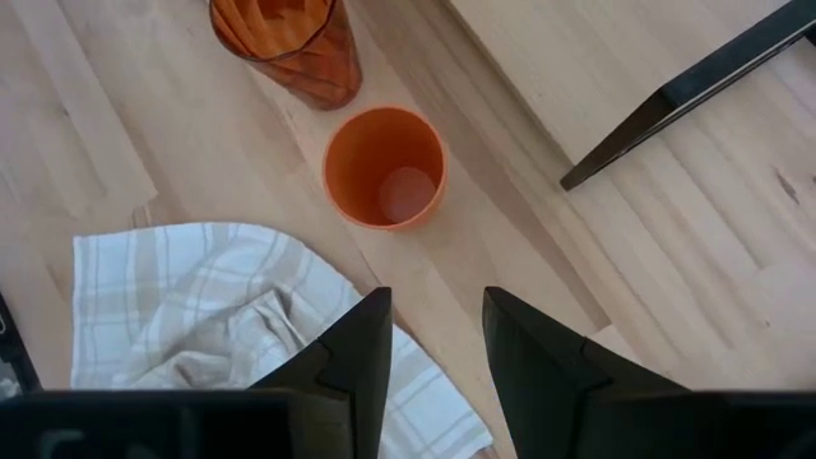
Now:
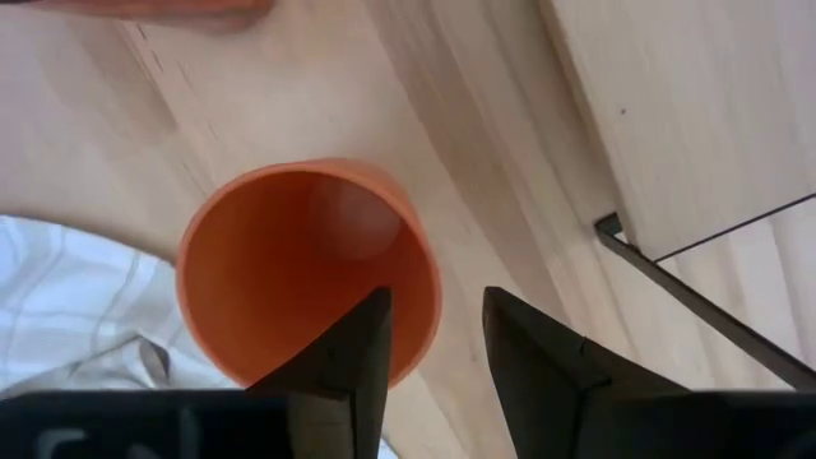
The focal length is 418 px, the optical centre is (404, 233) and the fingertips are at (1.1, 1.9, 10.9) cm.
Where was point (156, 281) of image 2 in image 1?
[288, 249]
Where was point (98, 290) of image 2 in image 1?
[253, 256]
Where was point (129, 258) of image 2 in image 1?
[272, 236]
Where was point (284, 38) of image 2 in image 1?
[364, 107]
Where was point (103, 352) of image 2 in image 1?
[252, 298]
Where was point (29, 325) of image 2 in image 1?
[215, 276]
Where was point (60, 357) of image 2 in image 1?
[229, 298]
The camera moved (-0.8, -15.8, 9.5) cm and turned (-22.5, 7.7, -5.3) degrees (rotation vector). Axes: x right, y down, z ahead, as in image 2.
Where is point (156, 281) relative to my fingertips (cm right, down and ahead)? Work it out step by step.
Match in image 1: (288, 249)
Lens distortion: small
Without the rotation = (288, 249) rotated by (22.5, -7.7, 5.3) degrees = (220, 59)
Parallax in y = 59 - 281 = -222 px
Pixels from centre = 59 - 233 = -174 px
Depth = (focal length × move down - pixels from centre × move ahead) / parallax = (418 × (-15.8) - (-174) × 9.5) / (-222) = (-6604.4 - (-1653)) / (-222) = -4951.4 / (-222) = 22.3 cm
Right of the camera ≈ -13.4 cm
Down from the camera ≈ 2.6 cm
From the fingertips = (right, down, depth) - fingertips = (-13.4, 2.6, 22.3) - (1.1, 1.9, 10.9) = (-14.5, 0.7, 11.4) cm
Would the fingertips close on that exact spot? no
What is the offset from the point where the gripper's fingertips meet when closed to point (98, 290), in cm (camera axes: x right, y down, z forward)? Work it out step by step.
Match in image 1: (253, 256)
Lens distortion: small
Without the rotation = (253, 256) rotated by (22.5, -7.7, 5.3) degrees = (179, 63)
Parallax in y = 63 - 290 = -227 px
Pixels from centre = 63 - 233 = -170 px
Depth = (focal length × move down - pixels from centre × move ahead) / parallax = (418 × (-15.8) - (-170) × 9.5) / (-227) = (-6604.4 - (-1615)) / (-227) = -4989.4 / (-227) = 22.0 cm
Right of the camera ≈ -16.3 cm
Down from the camera ≈ 3.0 cm
From the fingertips = (right, down, depth) - fingertips = (-16.3, 3.0, 22.0) - (1.1, 1.9, 10.9) = (-17.4, 1.1, 11.1) cm
Would the fingertips close on that exact spot? no
